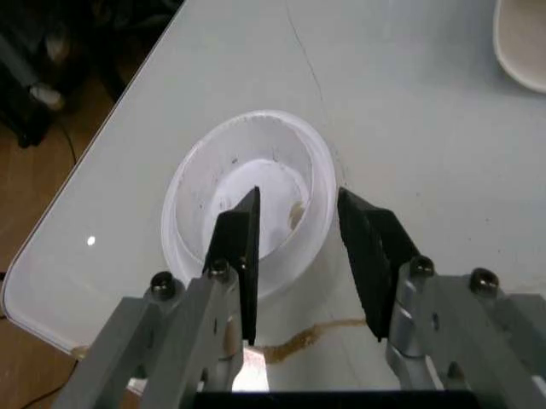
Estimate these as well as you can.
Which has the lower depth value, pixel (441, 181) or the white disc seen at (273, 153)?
Pixel (441, 181)
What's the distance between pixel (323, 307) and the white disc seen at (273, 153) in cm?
8.9 centimeters
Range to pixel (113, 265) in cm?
15.8 centimeters
